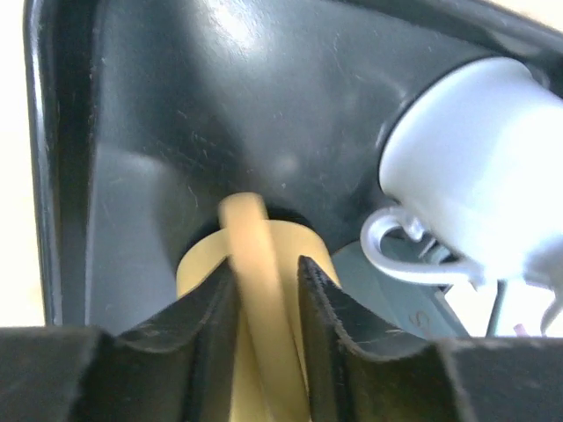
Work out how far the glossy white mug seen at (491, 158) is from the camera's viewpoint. 14.4 centimeters.
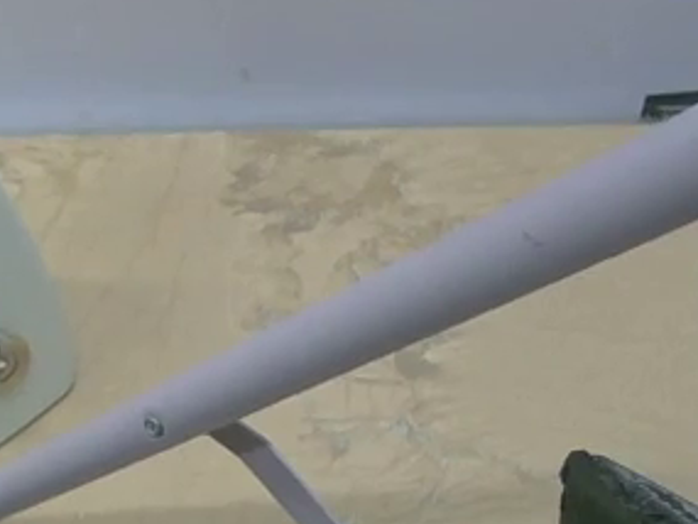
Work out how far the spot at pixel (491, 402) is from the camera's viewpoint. 38.7 centimeters.
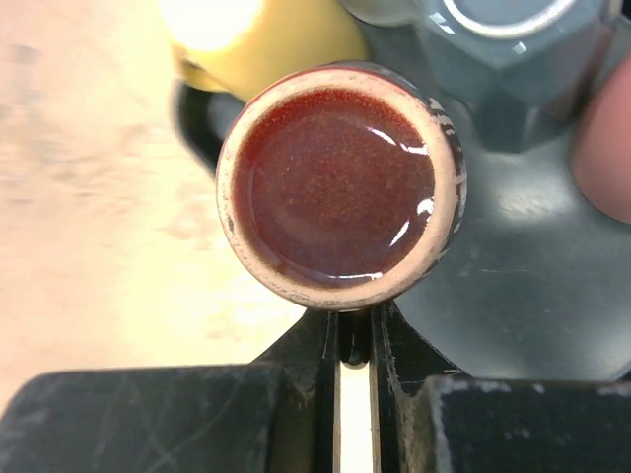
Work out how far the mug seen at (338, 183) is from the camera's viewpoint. 7.8 centimeters.
